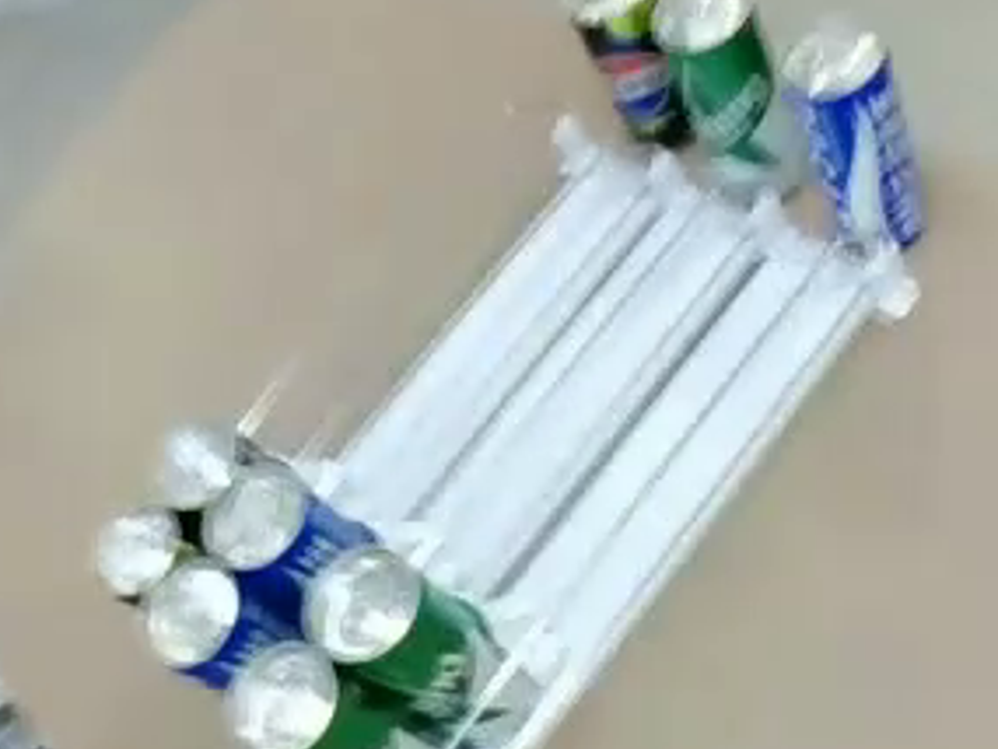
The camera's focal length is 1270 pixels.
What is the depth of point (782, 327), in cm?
64.7
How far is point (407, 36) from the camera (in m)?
0.885
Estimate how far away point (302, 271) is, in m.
0.825
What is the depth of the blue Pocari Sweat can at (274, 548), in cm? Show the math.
Physical size ≈ 4.8 cm
Opposite edges: (247, 582), (315, 498)
Size in pixels = √((315 − 247)² + (582 − 498)²) = 108 px
Distance from the camera = focal length × physical size / size in pixels = 1270 × 4.8 / 108 = 56.4 cm
